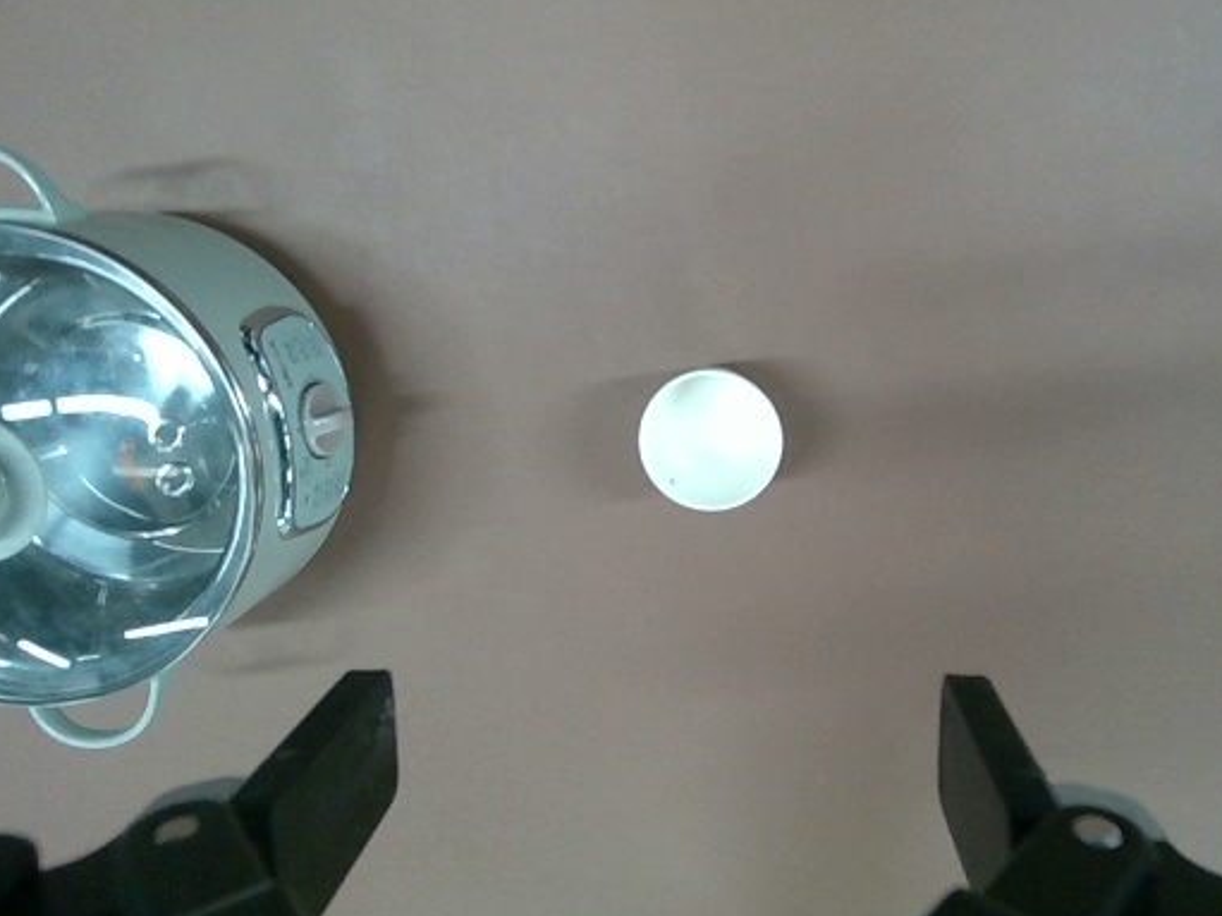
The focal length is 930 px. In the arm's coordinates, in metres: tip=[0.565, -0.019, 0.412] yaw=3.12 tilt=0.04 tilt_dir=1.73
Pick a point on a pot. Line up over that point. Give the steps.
Pot: pixel (156, 441)
Going straight down, the gripper lands at: (702, 402)
Offset right in the image ≈ -0.292 m
Offset up in the image ≈ -0.009 m
Image right, in the arm's axes = (cos(yaw), sin(yaw)) = (cos(3.12), sin(3.12)) = (-1.000, 0.022)
Image up, in the arm's axes = (-sin(yaw), cos(yaw)) = (-0.022, -1.000)
Move = offset right * image right + offset up * image up = -0.292 * (-1.000, 0.022) + (-0.009) * (-0.022, -1.000) = (0.292, 0.003) m
Target = tip + move = (0.565, -0.019) + (0.292, 0.003) = (0.857, -0.016) m
Length of the move = sqrt(0.292^2 + 0.003^2) = 0.292 m
Lined up before the move (within 0.02 m)? 0.292 >= 0.02, so no
